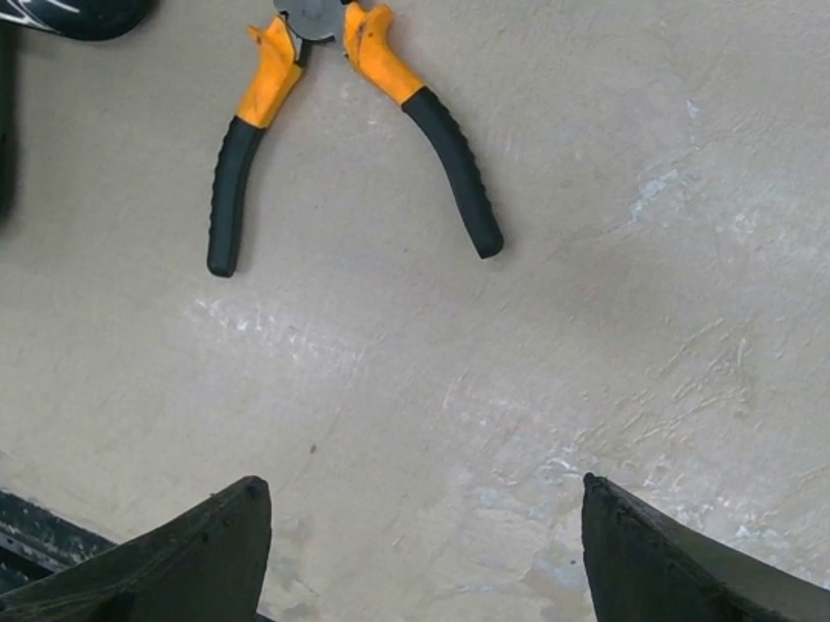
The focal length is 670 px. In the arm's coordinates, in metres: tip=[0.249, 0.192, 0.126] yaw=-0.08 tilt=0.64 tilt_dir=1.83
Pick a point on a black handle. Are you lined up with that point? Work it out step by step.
Black handle: at (426, 108)
Going straight down, the gripper lands at: (497, 384)
Error right in the image: about -0.023 m
Error up in the image: about 0.097 m
Image right, in the arm's axes = (cos(yaw), sin(yaw)) = (cos(-0.08), sin(-0.08)) = (0.997, -0.080)
Image up, in the arm's axes = (-sin(yaw), cos(yaw)) = (0.080, 0.997)
Move = error right * image right + error up * image up = -0.023 * (0.997, -0.080) + 0.097 * (0.080, 0.997) = (-0.015, 0.099) m
Goal = tip + move = (0.249, 0.192) + (-0.015, 0.099) = (0.234, 0.291) m
Length of the move = sqrt((-0.015)^2 + 0.099^2) = 0.100 m
Lined up (within 0.02 m)? 0.100 >= 0.02, so no
